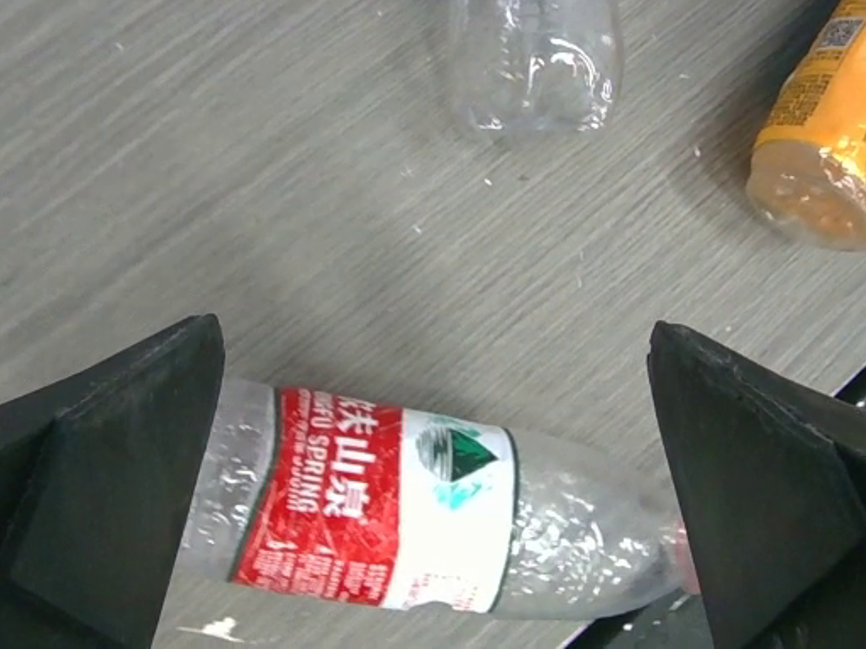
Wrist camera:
Query: Fingertips to the red label: how far? Tell me briefly.
Result: Approximately 10.9 cm.
